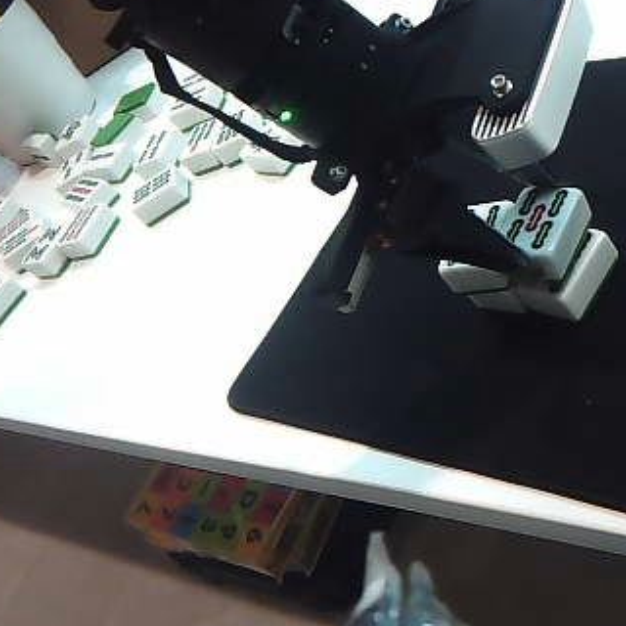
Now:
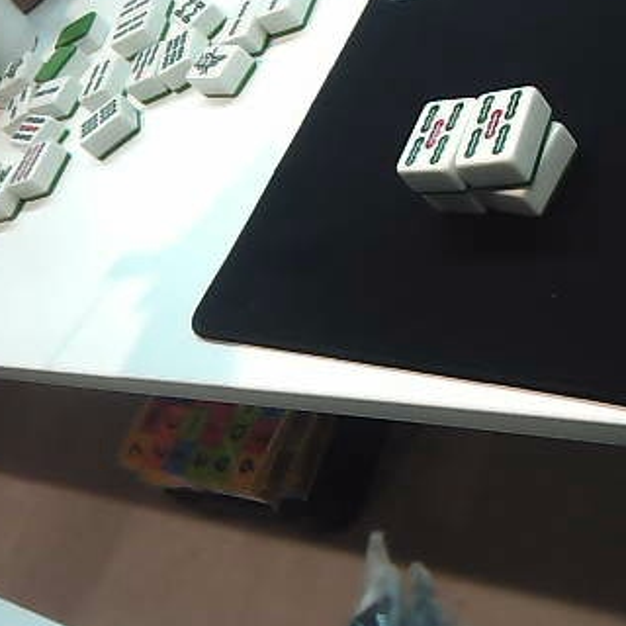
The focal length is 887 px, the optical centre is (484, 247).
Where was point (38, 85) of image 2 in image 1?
[93, 148]
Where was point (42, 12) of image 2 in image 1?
[102, 76]
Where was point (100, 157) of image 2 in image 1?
[149, 224]
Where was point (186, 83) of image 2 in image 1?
[239, 159]
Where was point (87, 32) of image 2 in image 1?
[145, 101]
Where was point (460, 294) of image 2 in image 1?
[494, 393]
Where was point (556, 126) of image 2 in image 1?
[600, 234]
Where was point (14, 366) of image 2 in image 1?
[46, 425]
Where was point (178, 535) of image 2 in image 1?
[178, 600]
